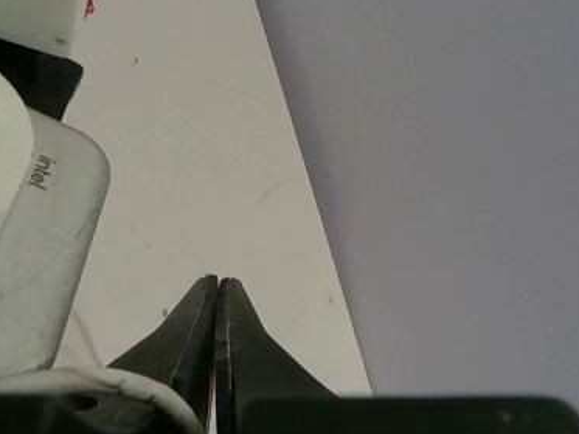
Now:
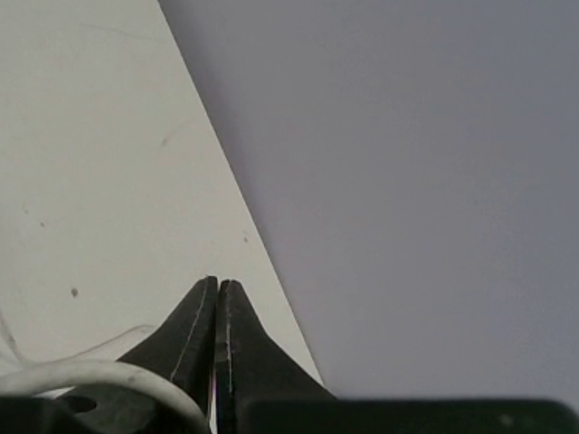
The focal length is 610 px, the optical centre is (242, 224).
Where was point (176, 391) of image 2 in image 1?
on the gripper
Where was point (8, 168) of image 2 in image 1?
[127, 191]
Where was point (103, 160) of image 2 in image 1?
[208, 200]
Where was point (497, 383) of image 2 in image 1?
out of view
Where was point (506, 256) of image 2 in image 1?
out of view
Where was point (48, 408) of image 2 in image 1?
on the gripper
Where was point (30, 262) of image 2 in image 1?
[131, 277]
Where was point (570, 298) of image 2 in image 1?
out of view
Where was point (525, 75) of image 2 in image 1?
out of view
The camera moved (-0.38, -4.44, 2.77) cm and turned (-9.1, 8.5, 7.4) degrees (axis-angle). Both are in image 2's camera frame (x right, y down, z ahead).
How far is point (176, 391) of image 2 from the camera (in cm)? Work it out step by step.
In image 1: it moves with the camera, so can't triangulate
Estimated depth ≈ 7.9 cm
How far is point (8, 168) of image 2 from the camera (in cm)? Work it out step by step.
In image 1: (127, 191)
Lens distortion: small
Corrected for the turn = (127, 191) rotated by (9.1, -8.5, -7.4) degrees = (16, 111)
Disparity in y = 111 - 168 = -57 px
Pixels from centre = 111 - 224 = -113 px
Depth = (focal length · move down - pixels from centre · move ahead) / disparity = (610 · (-4.44) - (-113) · 2.77) / (-57) = (-2708.4 - (-313.01)) / (-57) = -2395.39 / (-57) = 42.0 cm
